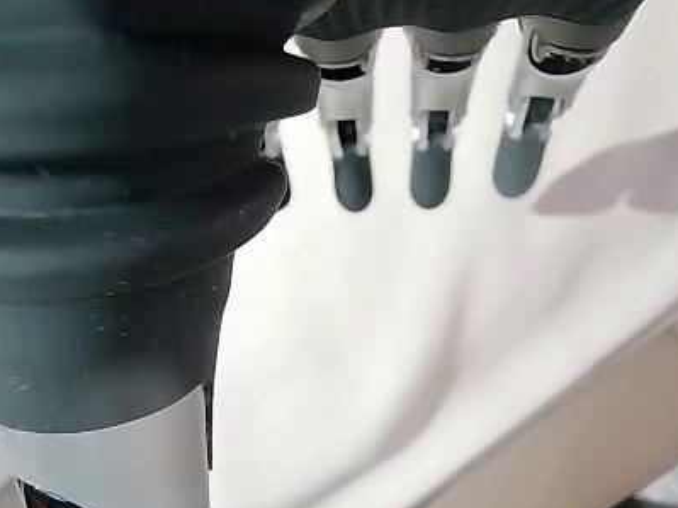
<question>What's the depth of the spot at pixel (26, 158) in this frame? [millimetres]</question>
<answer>46 millimetres.</answer>
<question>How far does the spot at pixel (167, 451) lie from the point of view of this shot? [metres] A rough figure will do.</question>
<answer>0.06 metres.</answer>
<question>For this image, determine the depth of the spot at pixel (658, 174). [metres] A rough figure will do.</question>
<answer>0.26 metres.</answer>
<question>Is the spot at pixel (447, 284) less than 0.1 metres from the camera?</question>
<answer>No.</answer>
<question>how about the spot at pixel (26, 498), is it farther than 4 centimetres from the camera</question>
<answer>Yes.</answer>
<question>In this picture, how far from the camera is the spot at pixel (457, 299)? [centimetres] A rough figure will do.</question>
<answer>26 centimetres.</answer>
